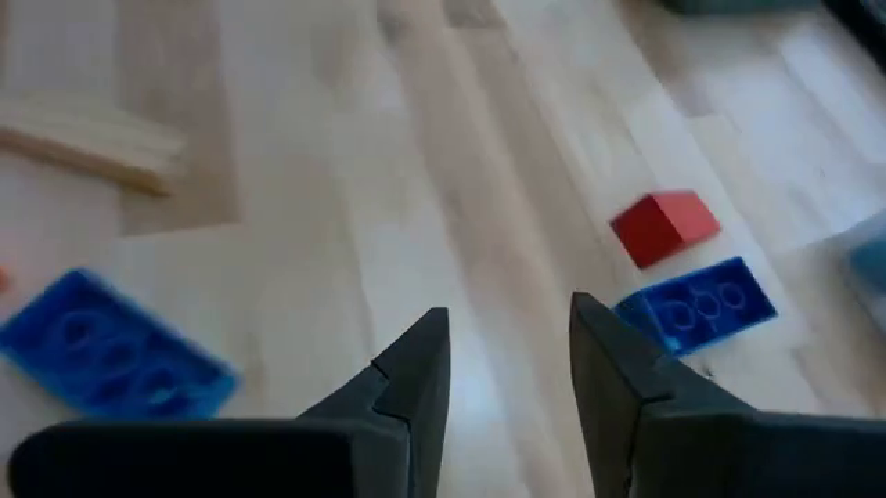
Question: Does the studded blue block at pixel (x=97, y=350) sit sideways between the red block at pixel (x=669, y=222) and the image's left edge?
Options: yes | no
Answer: yes

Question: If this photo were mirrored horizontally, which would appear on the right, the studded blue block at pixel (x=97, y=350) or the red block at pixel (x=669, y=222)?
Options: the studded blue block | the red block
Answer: the studded blue block

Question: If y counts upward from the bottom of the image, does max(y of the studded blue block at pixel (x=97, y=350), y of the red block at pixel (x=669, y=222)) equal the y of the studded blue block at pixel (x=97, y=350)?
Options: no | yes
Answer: no

